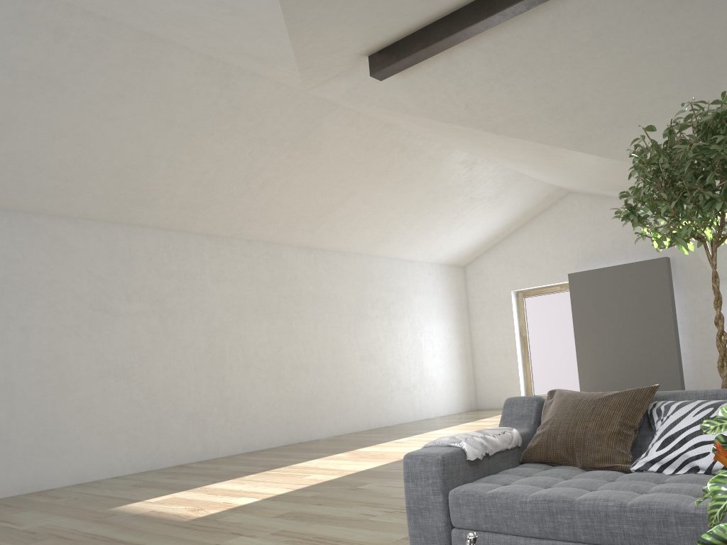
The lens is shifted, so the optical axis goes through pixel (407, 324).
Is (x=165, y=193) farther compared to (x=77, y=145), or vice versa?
(x=165, y=193)

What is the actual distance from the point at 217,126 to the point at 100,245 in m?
1.94

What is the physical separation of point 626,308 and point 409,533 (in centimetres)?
826

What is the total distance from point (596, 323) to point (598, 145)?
14.7 feet

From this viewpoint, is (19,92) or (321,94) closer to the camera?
(19,92)

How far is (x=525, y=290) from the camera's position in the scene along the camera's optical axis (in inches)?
459

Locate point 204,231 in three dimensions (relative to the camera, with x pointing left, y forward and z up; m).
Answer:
(2.51, 7.82, 1.16)

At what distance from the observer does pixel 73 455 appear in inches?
252

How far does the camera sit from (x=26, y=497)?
19.1ft

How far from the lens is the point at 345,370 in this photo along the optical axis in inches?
374

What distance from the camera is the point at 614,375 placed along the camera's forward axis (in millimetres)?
10056

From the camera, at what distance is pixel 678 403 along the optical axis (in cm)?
250

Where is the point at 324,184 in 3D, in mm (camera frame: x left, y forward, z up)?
(1033, 7843, 1751)

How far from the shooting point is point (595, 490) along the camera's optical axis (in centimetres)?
221

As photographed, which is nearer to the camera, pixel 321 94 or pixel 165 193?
pixel 321 94

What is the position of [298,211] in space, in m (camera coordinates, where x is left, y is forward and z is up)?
(1.41, 8.19, 1.48)

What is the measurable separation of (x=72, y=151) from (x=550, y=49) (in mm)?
4374

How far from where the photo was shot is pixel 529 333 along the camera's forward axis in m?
11.6

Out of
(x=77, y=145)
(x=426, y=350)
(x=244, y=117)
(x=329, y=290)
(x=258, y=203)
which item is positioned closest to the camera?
(x=77, y=145)

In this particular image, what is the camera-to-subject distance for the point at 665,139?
606cm

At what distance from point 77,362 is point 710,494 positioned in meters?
6.75

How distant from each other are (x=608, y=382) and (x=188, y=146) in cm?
716

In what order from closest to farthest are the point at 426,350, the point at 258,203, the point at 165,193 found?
the point at 165,193, the point at 258,203, the point at 426,350
